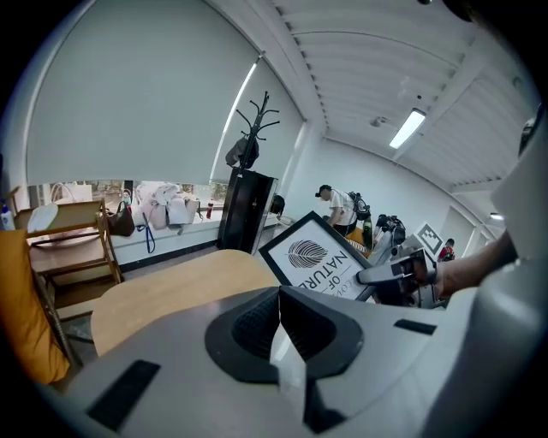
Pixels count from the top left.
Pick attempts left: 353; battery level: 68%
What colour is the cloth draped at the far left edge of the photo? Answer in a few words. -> Orange-yellow
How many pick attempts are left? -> There are 353 pick attempts left.
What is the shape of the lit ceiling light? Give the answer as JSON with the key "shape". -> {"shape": "rectangular"}
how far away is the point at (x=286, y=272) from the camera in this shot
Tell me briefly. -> Roughly 0.8 feet from the viewpoint.
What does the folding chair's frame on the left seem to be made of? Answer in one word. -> Wood
